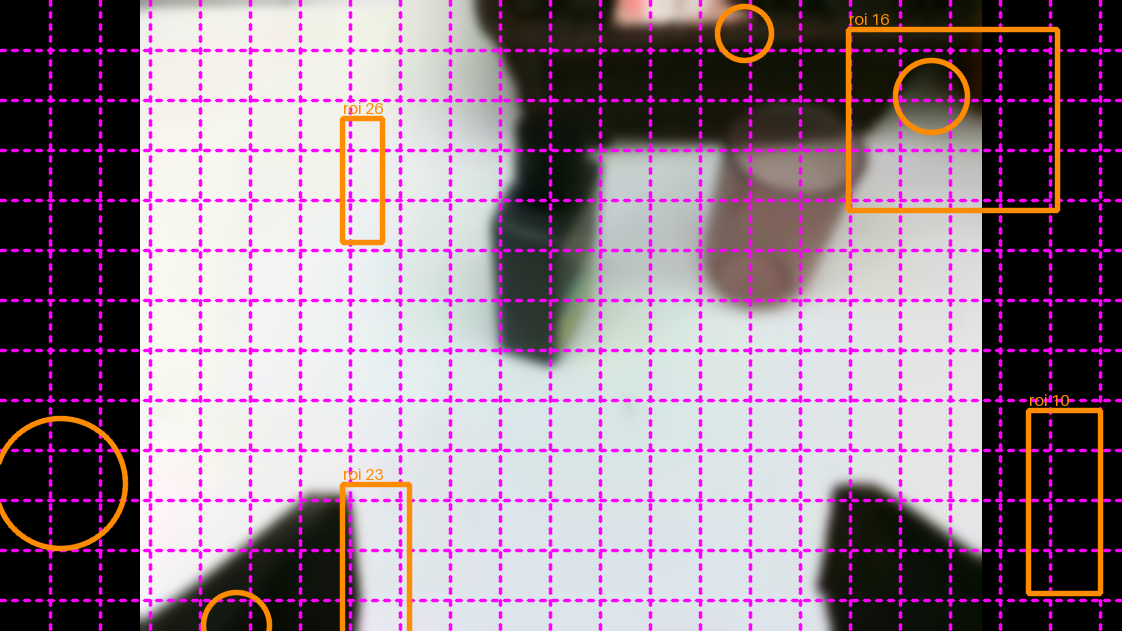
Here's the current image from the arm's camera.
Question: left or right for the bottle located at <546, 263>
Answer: The answer is left.

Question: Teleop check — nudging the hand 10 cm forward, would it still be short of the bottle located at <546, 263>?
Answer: Yes

